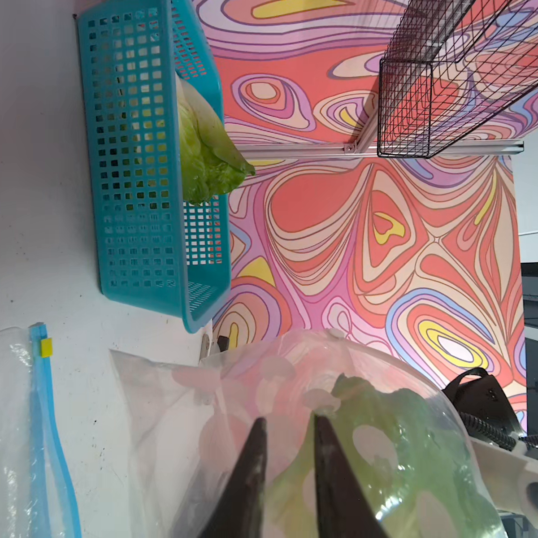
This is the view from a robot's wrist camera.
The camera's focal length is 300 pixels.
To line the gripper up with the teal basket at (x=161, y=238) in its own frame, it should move 13.1 cm to the left and 2.8 cm down.
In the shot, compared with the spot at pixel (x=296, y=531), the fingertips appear higher.
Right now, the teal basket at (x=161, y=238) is 25.9 cm from the gripper tips.
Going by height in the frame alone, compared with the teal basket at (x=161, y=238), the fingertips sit lower.
